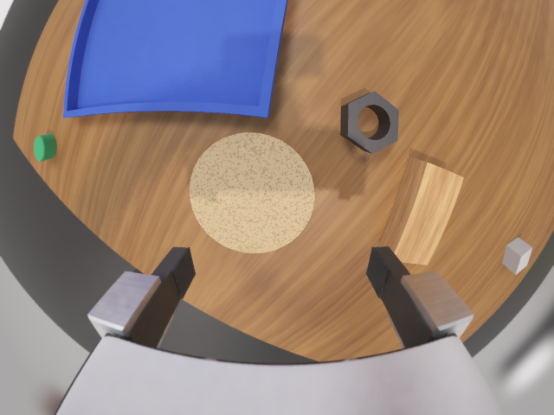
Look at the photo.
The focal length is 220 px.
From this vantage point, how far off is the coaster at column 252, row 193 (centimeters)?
Around 17.0 centimetres.
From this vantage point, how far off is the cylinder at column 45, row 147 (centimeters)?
Around 14.1 centimetres.
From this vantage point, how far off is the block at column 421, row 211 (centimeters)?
Around 14.5 centimetres.
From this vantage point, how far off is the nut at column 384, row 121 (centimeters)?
Around 13.9 centimetres.
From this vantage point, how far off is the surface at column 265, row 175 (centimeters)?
Around 16.5 centimetres.
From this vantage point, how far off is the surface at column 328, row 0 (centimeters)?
Around 11.5 centimetres.
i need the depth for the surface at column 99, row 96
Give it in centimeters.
14.1 centimetres or so.
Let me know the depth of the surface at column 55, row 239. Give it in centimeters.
About 136.5 centimetres.
